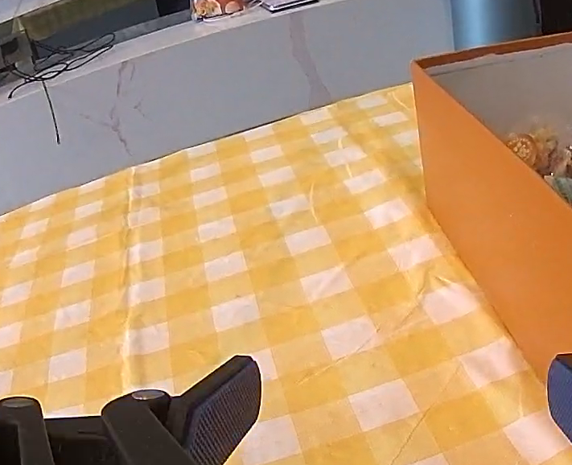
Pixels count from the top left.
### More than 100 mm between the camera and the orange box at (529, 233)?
Yes.

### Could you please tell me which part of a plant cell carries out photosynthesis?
The chloroplast

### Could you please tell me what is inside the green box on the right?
The box on the right is actually orange, and it has some small wrapped-looking items inside.

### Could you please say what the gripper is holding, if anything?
The gripper doesn't appear to be holding anything, as its fingers are open with nothing between them.

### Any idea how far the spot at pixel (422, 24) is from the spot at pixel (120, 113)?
908 mm.

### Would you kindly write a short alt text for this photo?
A robot gripper's dark fingers reach over a table covered with a checked cloth, with an open box to the right.

